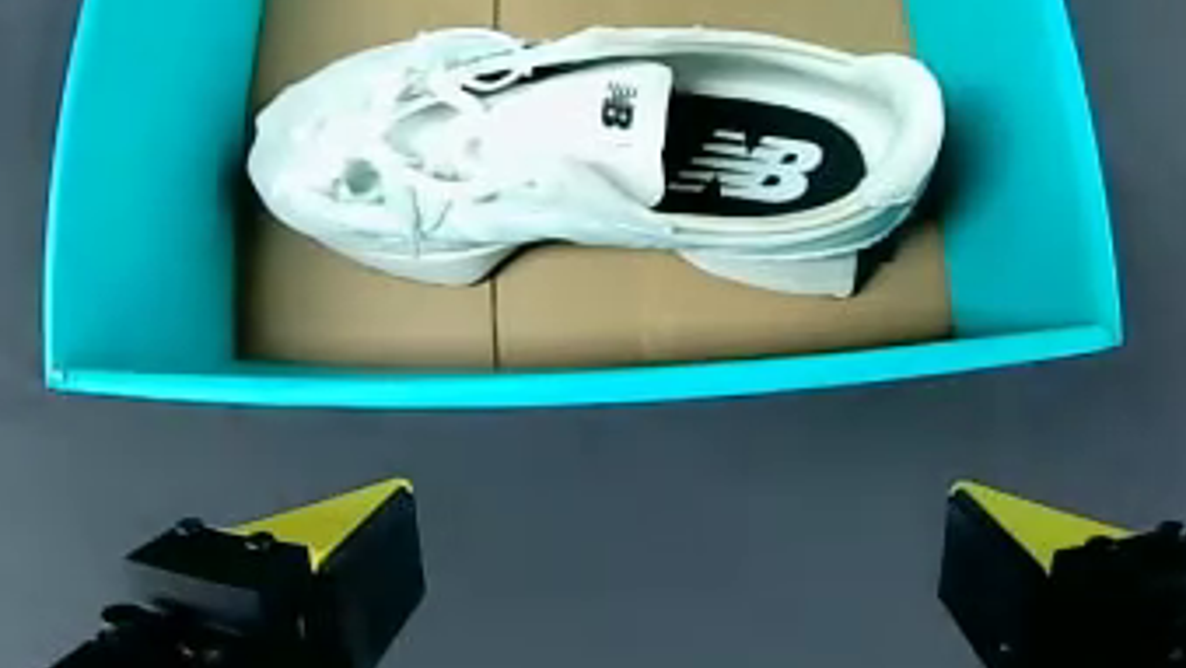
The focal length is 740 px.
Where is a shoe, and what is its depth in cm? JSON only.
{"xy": [603, 166], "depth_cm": 23.9}
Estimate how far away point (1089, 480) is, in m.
0.319
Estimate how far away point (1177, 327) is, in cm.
33.3
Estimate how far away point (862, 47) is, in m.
0.351
